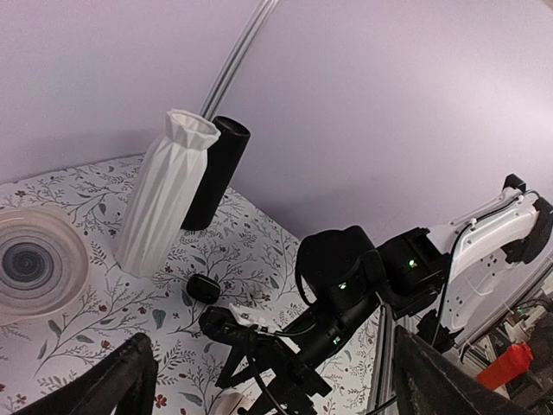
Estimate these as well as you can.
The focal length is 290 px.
> Which is nearest the camera out of the point at (103, 213) and the point at (92, 343)?
the point at (92, 343)
> Pick the farther one: the point at (195, 245) or the point at (29, 209).
the point at (195, 245)
> How far off is the point at (174, 401) from whoever took this picture, in mm?
about 277 millimeters
> I want to know how far the point at (174, 401) is from the point at (420, 157). I need it in mm.
about 683 millimeters
